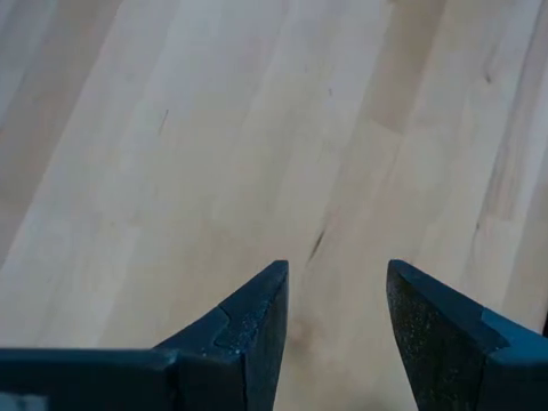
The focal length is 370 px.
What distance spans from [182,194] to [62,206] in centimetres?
9.9

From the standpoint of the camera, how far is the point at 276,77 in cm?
34.2

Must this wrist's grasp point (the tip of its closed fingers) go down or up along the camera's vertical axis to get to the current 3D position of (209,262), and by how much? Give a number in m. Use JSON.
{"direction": "down", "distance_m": 0.029}

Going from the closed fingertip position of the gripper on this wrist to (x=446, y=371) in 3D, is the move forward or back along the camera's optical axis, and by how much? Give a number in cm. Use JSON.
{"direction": "back", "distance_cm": 4.0}

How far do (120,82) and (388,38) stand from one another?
9.93 inches

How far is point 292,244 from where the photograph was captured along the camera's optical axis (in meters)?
0.329

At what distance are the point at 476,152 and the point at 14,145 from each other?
0.416 m

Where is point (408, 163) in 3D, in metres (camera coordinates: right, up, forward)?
(0.127, 0.039, 0.340)

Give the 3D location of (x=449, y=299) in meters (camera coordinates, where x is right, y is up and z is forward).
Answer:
(0.037, -0.020, 0.075)

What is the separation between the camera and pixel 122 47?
340mm

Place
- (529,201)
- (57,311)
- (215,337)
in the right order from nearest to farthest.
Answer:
(215,337)
(57,311)
(529,201)

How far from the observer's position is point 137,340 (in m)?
0.317

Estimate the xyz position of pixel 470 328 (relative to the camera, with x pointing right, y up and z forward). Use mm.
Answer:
(35, -22, 63)

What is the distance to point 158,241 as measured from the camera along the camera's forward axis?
1.066 feet

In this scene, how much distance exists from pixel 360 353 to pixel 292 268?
0.317 ft

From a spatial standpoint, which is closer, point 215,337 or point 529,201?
point 215,337

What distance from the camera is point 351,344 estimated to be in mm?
323

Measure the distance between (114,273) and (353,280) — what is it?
20.6 centimetres

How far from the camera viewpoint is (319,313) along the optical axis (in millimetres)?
324

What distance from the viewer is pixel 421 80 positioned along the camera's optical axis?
0.348 m

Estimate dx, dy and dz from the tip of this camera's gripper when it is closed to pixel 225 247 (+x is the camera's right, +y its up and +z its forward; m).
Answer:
(-0.060, -0.016, 0.218)

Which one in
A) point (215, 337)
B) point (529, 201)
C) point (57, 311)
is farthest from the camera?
point (529, 201)

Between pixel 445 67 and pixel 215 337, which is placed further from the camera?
pixel 445 67

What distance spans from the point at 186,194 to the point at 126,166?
2.25 inches

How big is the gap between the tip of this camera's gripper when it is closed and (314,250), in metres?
0.223

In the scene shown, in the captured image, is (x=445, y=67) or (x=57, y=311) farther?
(x=445, y=67)

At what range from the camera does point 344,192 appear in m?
0.335
